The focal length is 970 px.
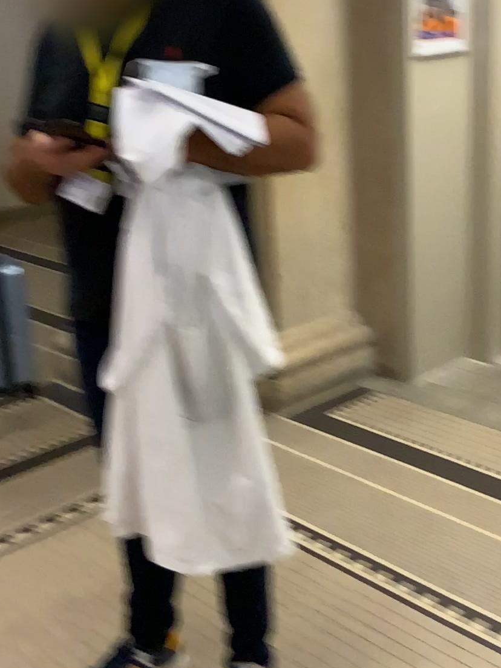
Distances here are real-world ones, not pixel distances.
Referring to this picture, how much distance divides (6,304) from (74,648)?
4.88ft

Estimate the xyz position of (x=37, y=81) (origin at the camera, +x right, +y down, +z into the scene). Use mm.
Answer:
(-415, -494, 1905)

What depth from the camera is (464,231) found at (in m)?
3.94

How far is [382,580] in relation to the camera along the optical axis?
263 centimetres

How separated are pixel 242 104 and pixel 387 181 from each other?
2.09 metres

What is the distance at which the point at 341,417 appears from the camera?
3726 mm

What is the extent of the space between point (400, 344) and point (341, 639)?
180 centimetres

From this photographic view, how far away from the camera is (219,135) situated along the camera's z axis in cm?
162

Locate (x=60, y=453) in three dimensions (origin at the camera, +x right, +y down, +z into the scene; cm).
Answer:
(-68, 43, 354)

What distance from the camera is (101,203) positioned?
177cm

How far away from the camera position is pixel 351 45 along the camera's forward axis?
363 cm

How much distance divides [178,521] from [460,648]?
3.14ft

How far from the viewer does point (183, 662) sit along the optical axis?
232 cm

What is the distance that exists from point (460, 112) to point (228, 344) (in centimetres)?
237

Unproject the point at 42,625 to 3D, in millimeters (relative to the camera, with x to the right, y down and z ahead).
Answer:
(-531, 746, 2552)

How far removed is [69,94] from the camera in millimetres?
1857

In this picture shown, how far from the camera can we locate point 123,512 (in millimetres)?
1832
